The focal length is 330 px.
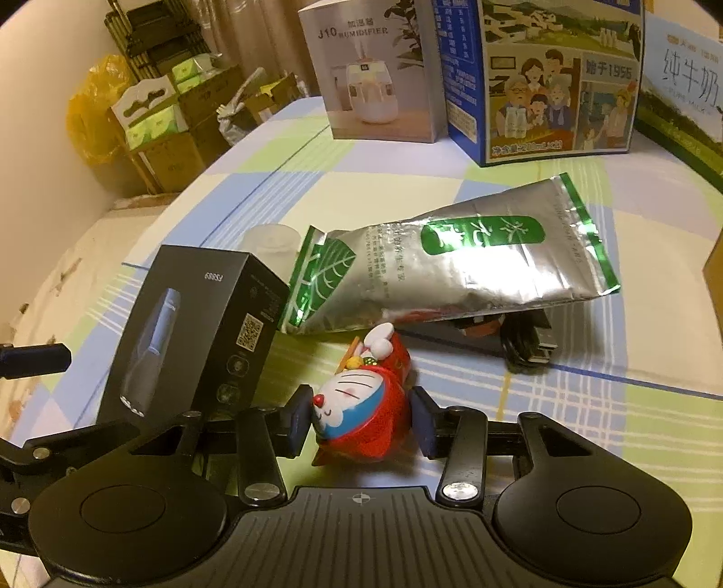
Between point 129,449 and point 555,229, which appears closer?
point 129,449

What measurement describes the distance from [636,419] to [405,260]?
0.519 feet

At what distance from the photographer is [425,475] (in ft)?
0.486

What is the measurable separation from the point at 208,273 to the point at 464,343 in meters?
0.144

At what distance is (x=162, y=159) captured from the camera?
92.6cm

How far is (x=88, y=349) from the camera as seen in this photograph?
25.3 cm

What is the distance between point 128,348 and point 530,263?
21.3 centimetres

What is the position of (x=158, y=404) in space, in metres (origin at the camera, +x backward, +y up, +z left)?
(-0.136, -0.043, 0.095)

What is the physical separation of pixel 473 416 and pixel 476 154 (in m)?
0.284

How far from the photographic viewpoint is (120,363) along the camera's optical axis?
6.08 inches

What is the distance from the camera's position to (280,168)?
36.8cm

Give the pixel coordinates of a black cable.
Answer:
[529,351]

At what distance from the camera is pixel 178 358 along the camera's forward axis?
141 mm

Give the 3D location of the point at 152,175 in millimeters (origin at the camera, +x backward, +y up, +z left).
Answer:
(-1056, 534, 803)

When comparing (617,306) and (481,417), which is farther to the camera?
(617,306)

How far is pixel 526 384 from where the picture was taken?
0.164 m

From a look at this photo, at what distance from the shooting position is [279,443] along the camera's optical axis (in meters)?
0.097

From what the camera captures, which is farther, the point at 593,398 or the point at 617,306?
the point at 617,306
